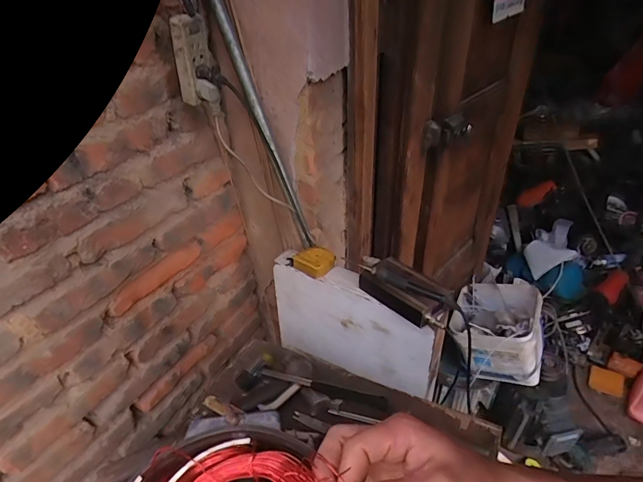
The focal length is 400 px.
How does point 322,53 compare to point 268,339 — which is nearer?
point 322,53

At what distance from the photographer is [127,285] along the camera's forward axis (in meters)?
0.722

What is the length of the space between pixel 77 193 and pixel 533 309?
3.978 ft

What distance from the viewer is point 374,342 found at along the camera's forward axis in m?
0.778

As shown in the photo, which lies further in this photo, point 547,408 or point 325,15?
point 547,408

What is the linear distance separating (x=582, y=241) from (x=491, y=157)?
2.650 ft

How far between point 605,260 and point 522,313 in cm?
83.0

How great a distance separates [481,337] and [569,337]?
30.29 inches

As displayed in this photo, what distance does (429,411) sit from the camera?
0.653 metres

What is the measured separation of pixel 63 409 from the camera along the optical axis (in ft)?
2.201

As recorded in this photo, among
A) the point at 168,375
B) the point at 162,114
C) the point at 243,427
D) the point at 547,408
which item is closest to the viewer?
the point at 243,427

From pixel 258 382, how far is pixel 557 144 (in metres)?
2.237

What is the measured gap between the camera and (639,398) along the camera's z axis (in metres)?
1.418

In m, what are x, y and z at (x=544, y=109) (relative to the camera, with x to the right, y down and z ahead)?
(1.339, -0.794, 2.421)

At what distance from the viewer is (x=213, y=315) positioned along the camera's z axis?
0.962 meters

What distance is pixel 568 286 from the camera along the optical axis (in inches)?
65.13

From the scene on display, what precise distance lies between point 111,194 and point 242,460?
494 millimetres

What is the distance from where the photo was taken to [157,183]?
28.35 inches

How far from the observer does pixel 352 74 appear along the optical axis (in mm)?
901

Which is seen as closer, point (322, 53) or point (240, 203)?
point (322, 53)

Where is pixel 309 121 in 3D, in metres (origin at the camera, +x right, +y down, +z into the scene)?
(-0.025, -0.241, 0.795)

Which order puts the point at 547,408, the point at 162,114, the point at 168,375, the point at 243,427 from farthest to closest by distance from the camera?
the point at 547,408, the point at 168,375, the point at 162,114, the point at 243,427

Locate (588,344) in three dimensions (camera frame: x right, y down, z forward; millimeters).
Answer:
(1078, 421, 1634)
